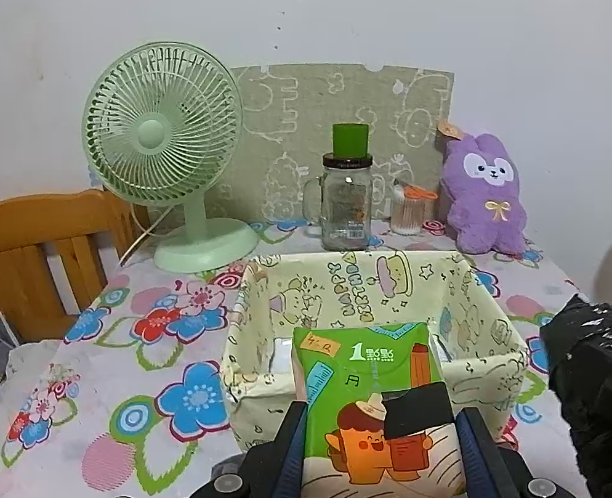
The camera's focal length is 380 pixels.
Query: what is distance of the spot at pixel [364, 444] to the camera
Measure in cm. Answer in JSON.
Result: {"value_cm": 10.0}
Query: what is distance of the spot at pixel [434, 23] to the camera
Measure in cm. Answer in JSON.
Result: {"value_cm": 54.0}
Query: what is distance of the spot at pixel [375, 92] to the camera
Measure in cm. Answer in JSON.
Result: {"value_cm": 60.3}
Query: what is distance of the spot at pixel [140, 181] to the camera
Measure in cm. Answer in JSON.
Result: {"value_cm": 44.2}
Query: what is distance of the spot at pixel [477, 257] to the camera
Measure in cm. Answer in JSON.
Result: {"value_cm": 53.6}
